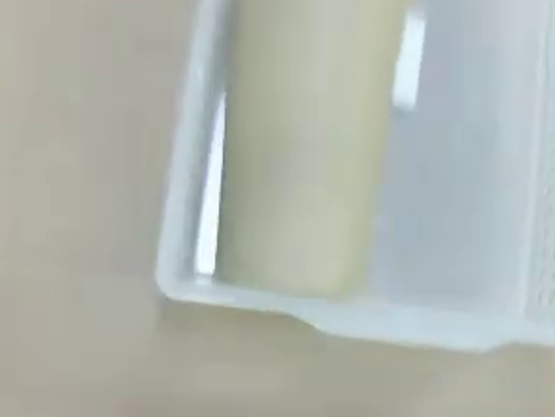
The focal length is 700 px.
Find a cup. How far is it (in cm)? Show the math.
Position in the image: (312, 112)
Endpoints: (228, 92), (389, 117)
Apparent span = √((389 - 228)² + (117 - 92)²) = 163 px
Physical span ≈ 7.0 cm
Distance = focal length × physical span / apparent span = 700 × 7.0 / 163 = 30.1 cm
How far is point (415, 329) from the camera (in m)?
0.368
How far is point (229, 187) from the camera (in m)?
0.289
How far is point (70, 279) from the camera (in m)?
0.325
